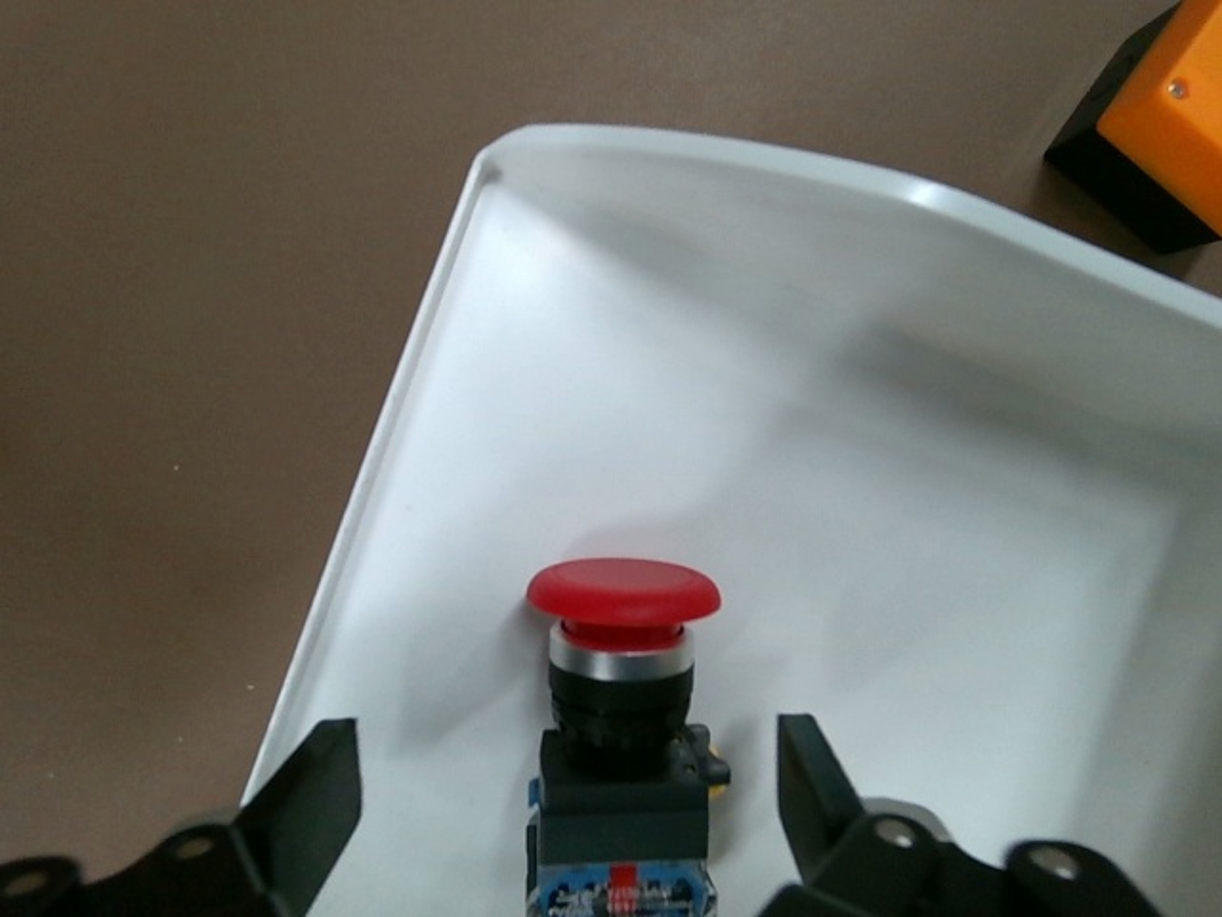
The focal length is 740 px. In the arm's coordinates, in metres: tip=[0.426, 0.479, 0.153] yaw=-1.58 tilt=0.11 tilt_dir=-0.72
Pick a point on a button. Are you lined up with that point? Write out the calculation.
Button: pixel (621, 673)
Spot straight below the gripper: (566, 730)
Gap right in the image ≈ 0.011 m
Gap up in the image ≈ 0.019 m
Image right, in the arm's axes = (cos(yaw), sin(yaw)) = (cos(-1.58), sin(-1.58)) = (-0.009, -1.000)
Image up, in the arm's axes = (-sin(yaw), cos(yaw)) = (1.000, -0.009)
Move = gap right × image right + gap up × image up = 0.011 × (-0.009, -1.000) + 0.019 × (1.000, -0.009) = (0.019, -0.011) m
Goal = tip + move = (0.426, 0.479) + (0.019, -0.011) = (0.445, 0.468) m
Length of the move = √(0.019² + (-0.011)²) = 0.022 m
Lined up (within 0.02 m)? 0.022 ≥ 0.02, so no
